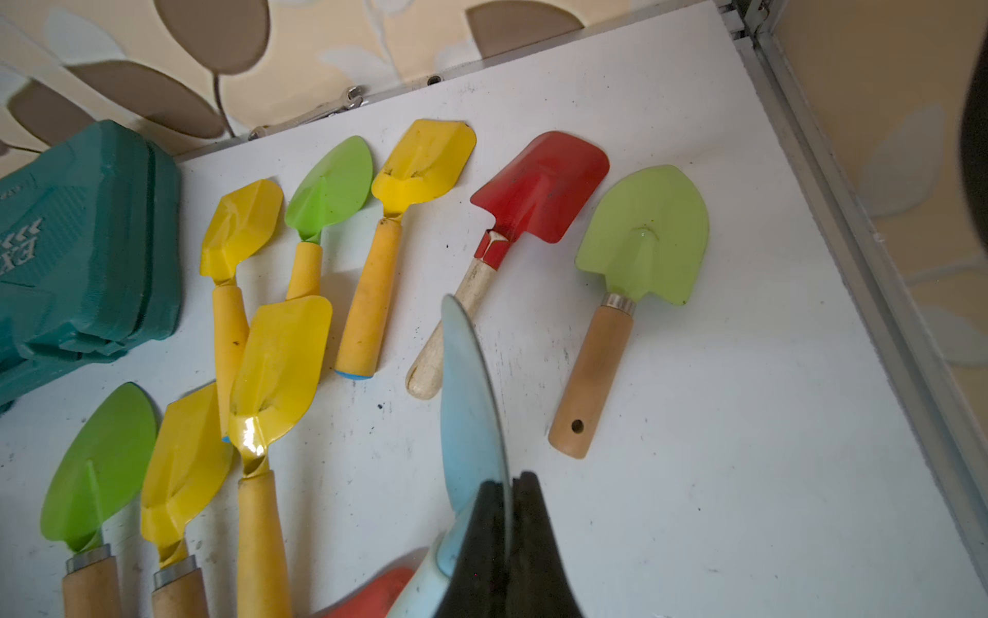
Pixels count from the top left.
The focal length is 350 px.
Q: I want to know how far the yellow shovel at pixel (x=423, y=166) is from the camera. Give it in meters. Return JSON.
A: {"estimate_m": 0.254}
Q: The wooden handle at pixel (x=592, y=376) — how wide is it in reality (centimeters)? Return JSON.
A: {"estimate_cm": 2.3}
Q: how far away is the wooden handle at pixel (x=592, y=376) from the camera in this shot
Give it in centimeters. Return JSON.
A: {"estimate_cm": 19.3}
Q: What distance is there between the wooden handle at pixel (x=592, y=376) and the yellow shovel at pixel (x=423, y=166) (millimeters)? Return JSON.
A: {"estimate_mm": 181}
